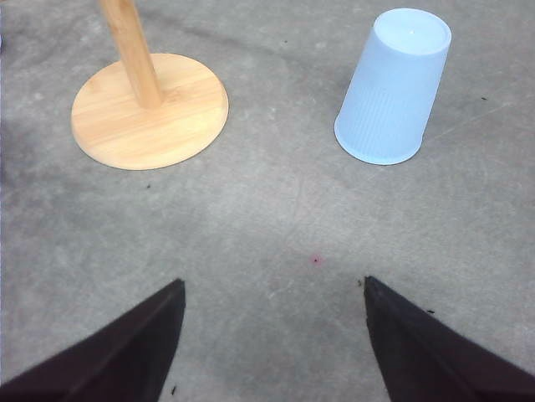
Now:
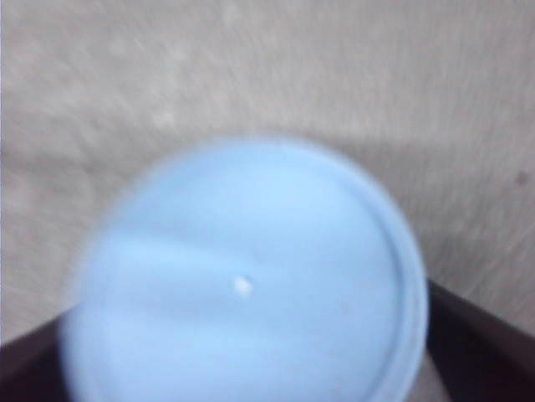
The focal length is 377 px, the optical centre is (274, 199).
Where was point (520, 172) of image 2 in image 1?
[485, 98]
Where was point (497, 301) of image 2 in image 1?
[465, 134]
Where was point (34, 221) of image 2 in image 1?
[258, 72]
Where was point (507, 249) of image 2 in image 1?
[473, 120]
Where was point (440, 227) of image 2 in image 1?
[446, 108]
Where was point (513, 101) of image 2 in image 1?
[488, 74]
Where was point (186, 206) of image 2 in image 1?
[400, 15]
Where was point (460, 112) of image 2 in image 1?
[463, 72]
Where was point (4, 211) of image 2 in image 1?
[242, 66]
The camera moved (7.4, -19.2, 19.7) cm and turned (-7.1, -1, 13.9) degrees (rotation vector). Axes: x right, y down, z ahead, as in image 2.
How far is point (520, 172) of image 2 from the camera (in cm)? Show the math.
In image 1: (485, 98)
Lens distortion: small
Without the rotation = (485, 98) rotated by (7.1, 1, -13.9) degrees = (467, -8)
Shift in y = -8 - 172 = -180 px
Pixels from centre = -8 - 199 = -207 px
Depth = (focal length × move down - pixels from centre × move ahead) / shift = (377 × (-19.2) - (-207) × 19.7) / (-180) = (-7238.4 - (-4077.9)) / (-180) = -3160.5 / (-180) = 17.6 cm
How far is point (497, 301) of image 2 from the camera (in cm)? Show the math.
In image 1: (465, 134)
Lens distortion: small
Without the rotation = (465, 134) rotated by (7.1, 1, -13.9) degrees = (453, 37)
Shift in y = 37 - 301 = -264 px
Pixels from centre = 37 - 199 = -162 px
Depth = (focal length × move down - pixels from centre × move ahead) / shift = (377 × (-19.2) - (-162) × 19.7) / (-264) = (-7238.4 - (-3191.4)) / (-264) = -4047 / (-264) = 15.3 cm
